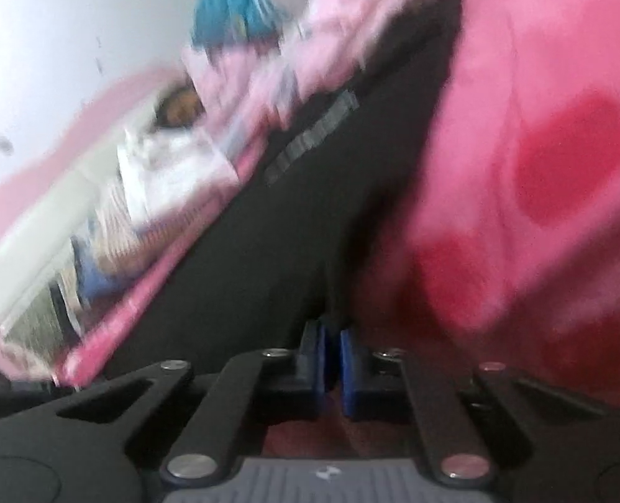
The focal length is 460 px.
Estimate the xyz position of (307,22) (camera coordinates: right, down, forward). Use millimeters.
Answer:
(-9, -488, 909)

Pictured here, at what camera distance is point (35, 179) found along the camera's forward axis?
1.48 m

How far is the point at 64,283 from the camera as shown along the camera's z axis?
1.13 m

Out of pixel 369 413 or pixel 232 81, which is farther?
pixel 232 81

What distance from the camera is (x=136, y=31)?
2.00 meters

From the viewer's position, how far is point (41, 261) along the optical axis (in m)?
1.38

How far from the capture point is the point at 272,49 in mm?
1202

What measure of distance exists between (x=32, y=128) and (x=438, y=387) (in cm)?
192.2

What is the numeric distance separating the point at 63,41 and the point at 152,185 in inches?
54.60

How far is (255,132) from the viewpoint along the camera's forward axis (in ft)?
3.42

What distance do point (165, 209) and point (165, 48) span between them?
1524 millimetres

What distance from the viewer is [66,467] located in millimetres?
55

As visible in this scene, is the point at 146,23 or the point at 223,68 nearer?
the point at 223,68

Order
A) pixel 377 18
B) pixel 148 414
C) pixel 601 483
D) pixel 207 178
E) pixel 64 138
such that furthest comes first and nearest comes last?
pixel 64 138, pixel 207 178, pixel 377 18, pixel 148 414, pixel 601 483

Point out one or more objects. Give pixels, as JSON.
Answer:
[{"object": "garment", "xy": [294, 224]}]

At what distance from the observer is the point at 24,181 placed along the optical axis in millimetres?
1448

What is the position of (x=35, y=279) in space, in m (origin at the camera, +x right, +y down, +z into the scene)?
(-0.897, 0.103, 1.326)

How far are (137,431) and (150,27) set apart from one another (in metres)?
2.43
